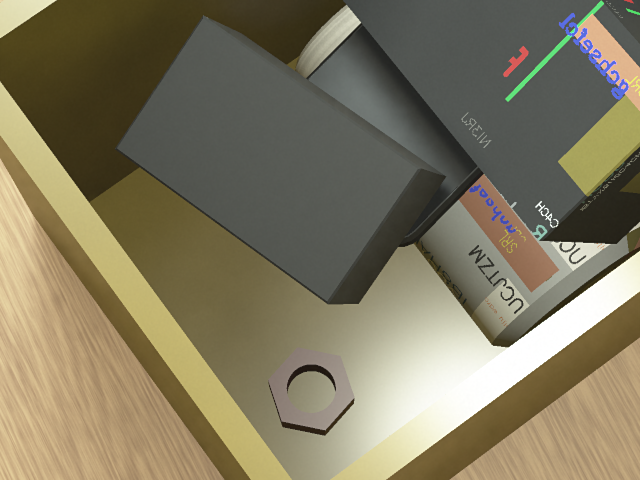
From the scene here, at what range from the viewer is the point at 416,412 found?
809 millimetres

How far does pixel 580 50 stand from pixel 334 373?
0.216 m

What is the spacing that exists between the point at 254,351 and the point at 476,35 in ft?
0.705

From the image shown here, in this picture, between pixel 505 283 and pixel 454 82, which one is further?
pixel 505 283

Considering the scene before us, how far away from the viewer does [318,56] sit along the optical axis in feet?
2.561

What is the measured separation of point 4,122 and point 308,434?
24.8 cm

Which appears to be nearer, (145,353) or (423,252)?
(145,353)

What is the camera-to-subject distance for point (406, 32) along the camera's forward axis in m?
0.670

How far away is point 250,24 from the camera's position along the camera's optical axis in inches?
30.24

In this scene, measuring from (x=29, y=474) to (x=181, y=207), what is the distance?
13.2cm

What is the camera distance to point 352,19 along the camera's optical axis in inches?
30.36

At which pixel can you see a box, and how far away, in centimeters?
(279, 163), 64.7 centimeters

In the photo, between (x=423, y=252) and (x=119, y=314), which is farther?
(x=423, y=252)

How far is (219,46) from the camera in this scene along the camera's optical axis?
653mm

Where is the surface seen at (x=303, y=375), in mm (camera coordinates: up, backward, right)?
(-58, -813, -7)

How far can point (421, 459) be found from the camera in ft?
1.996

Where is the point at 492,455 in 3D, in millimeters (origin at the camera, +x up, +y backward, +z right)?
(-92, -807, 73)

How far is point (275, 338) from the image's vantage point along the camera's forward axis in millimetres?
816
